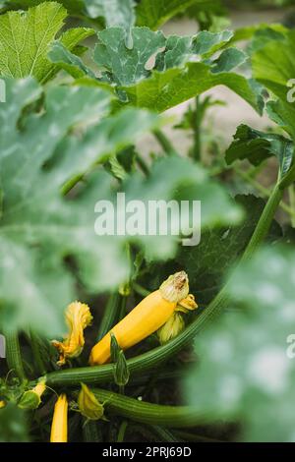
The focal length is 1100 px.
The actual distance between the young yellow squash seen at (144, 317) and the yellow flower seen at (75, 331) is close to 0.3 ft.
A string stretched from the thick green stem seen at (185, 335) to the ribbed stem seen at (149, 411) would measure 0.4 ft.
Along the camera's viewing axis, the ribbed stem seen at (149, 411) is 4.8 ft out.
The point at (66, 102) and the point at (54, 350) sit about 1.3 ft from each other.
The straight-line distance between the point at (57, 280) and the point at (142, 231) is 0.4 ft.
